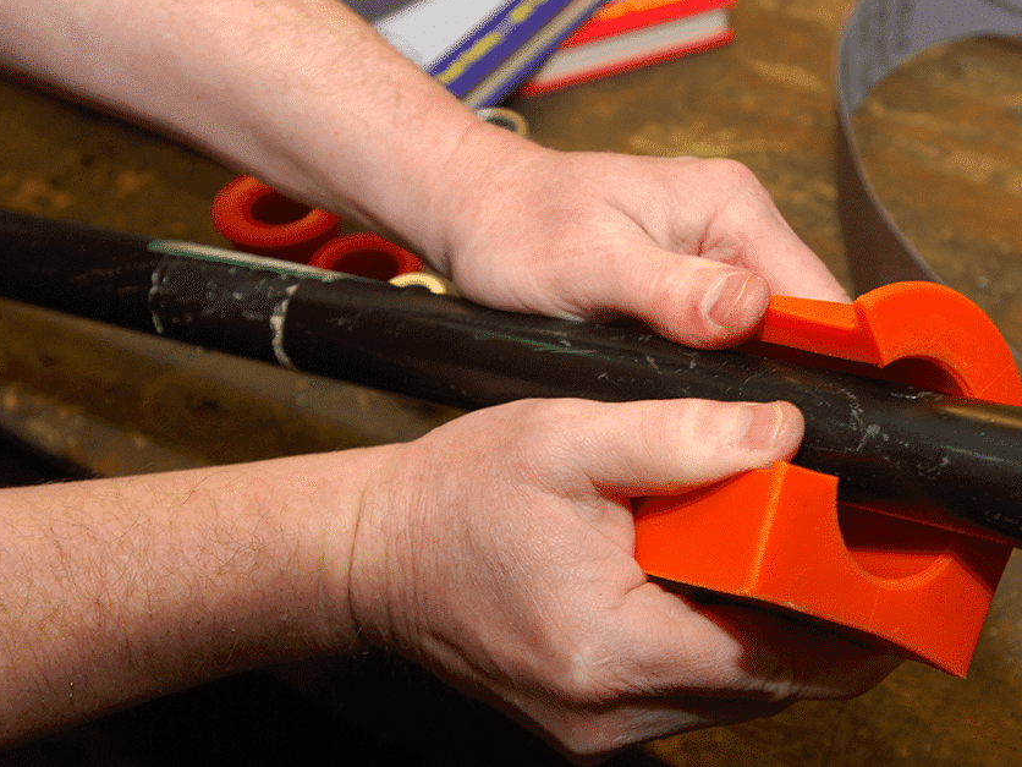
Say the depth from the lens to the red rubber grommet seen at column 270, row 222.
It's about 41.1 centimeters away.

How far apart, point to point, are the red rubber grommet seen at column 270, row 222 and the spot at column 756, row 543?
Roughly 26.6 centimeters in a straight line.

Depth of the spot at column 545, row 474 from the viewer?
Looks like 24.9 centimeters.

